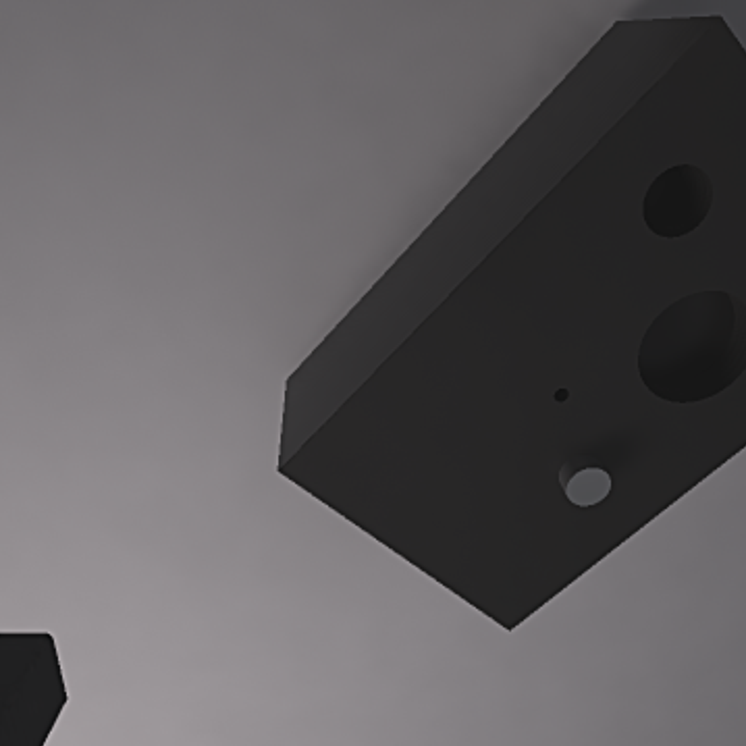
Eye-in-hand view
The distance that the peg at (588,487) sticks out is 0.8 centimeters.
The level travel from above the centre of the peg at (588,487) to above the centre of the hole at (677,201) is 8.5 centimeters.
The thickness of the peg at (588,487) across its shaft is 1.4 centimeters.
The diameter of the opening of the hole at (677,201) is 1.9 centimeters.
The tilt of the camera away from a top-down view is 25°.
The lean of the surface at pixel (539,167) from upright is 0°.
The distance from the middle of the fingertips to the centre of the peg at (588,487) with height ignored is 7.7 centimeters.
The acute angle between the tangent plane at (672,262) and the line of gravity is 90°.
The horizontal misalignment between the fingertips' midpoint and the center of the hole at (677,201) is 8.8 centimeters.
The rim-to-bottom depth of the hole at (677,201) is 1.8 centimeters.
